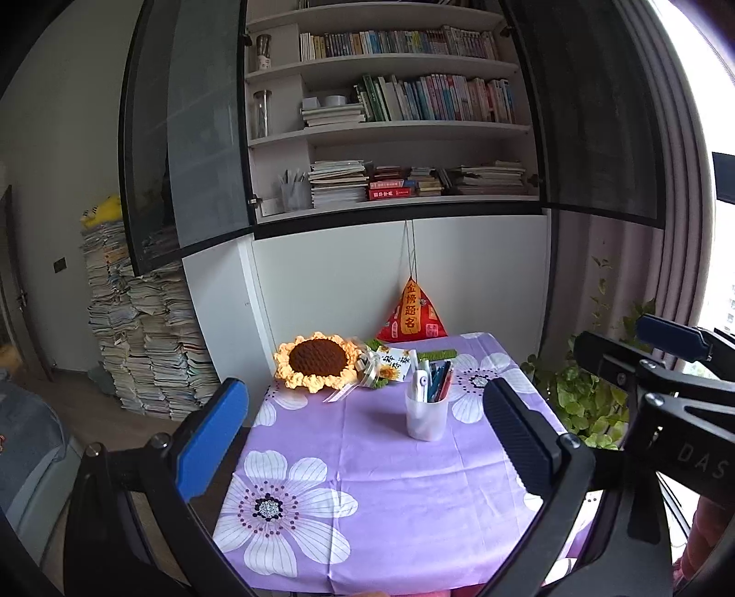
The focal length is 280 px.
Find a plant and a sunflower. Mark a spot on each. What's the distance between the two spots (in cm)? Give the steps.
Plant: at (590, 407), depth ≈ 56.8 cm
Sunflower: at (317, 361), depth ≈ 59.6 cm
Gap across the image ≈ 75.6 cm
Depth gap = 59.6 - 56.8 = 2.8 cm
Total distance = √(gap across the image² + depth gap²) = √(75.6² + 2.8²) = 75.7 cm
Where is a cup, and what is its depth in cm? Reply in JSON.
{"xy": [425, 417], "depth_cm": 41.8}
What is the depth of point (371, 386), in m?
0.578
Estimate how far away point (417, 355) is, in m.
0.658
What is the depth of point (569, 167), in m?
0.700
